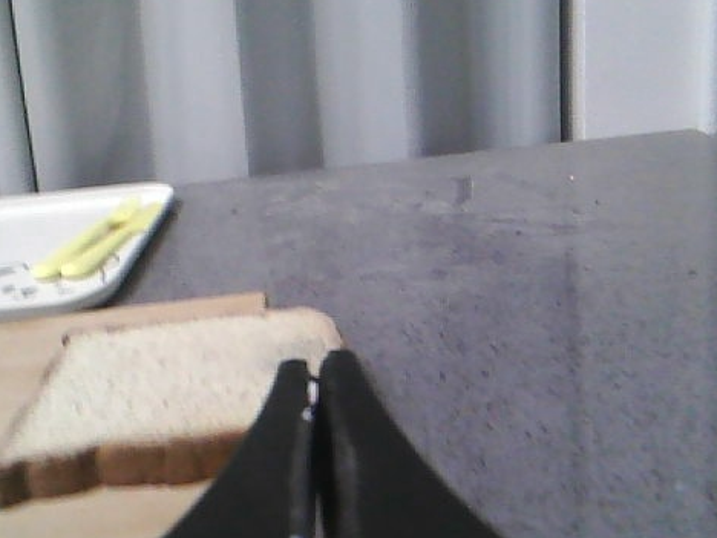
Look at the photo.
How far is the speckled brown-crusted bread displaced sideways from the gripper fingers? A rough figure will do.
7 cm to the left
If we only count the gripper's forward direction, how far is the speckled brown-crusted bread from the fingertips? A rough figure will do.
17 cm
